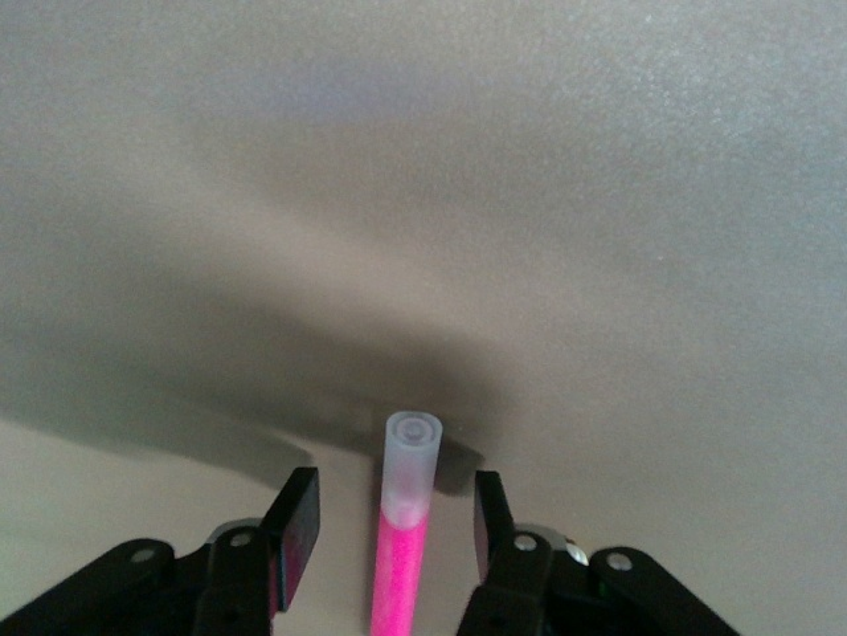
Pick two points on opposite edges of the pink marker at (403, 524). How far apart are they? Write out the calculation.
Physical size ~ 1.5 cm
Opposite edges: (380, 522), (426, 526)
Size in pixels = sqrt((426 - 380)**2 + (526 - 522)**2) = 46 px
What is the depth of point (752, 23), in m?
0.094
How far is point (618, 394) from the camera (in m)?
0.142
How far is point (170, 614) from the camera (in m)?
0.104
